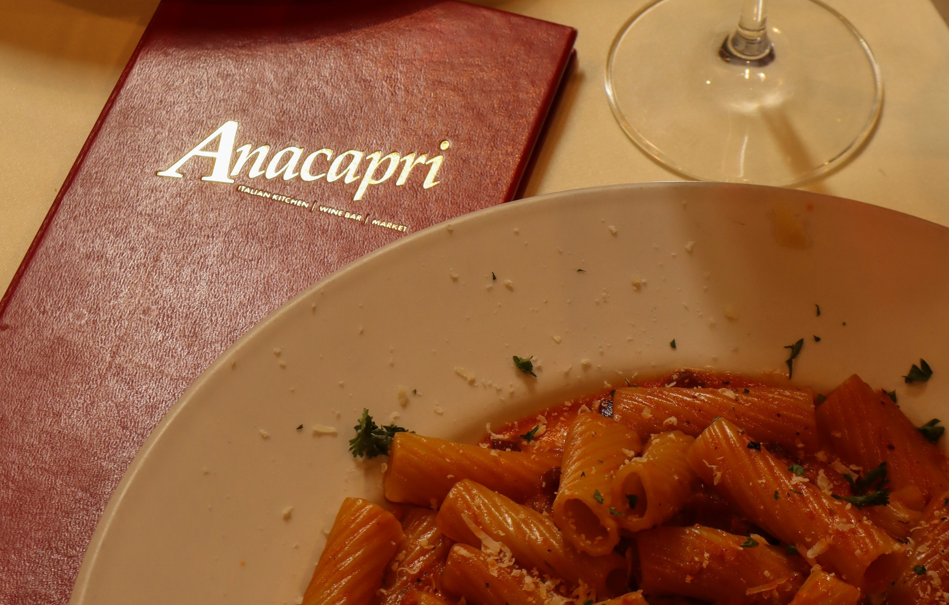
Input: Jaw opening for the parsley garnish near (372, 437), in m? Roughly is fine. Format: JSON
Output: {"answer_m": 0.01}
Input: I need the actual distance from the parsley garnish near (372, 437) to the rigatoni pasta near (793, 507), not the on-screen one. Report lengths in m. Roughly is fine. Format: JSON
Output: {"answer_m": 0.09}
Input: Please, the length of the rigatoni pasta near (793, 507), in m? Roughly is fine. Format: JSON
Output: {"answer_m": 0.05}
